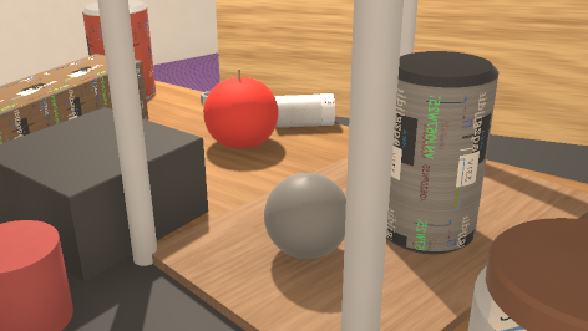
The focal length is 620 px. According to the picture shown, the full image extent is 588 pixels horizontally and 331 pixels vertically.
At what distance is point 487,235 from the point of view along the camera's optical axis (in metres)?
0.443

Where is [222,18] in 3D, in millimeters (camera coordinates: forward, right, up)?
(1061, -125, 254)

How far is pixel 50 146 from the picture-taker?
1.463ft

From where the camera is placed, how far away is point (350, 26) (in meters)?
0.992

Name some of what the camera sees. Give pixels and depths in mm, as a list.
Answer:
- cylinder [15, 284]: 326 mm

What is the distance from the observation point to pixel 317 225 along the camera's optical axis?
1.256 feet

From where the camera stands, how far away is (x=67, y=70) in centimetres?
61.8

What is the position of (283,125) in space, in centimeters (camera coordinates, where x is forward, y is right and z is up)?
(63.8, -1.2, 4.2)

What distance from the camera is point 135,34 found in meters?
0.690

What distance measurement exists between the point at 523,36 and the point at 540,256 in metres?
0.726

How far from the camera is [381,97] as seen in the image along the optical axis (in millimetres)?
230

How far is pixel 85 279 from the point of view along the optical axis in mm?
400
